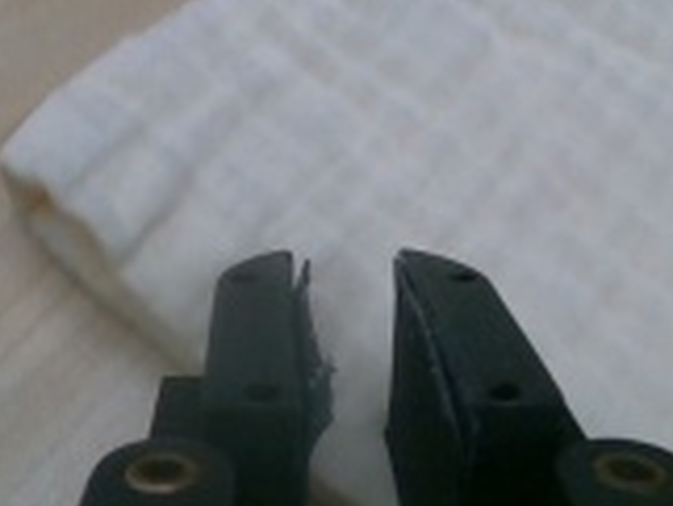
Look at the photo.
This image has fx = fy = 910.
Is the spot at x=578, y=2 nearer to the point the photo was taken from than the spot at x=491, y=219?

No.

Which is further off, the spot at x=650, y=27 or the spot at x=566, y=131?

The spot at x=650, y=27.

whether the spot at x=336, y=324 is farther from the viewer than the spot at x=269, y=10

No.

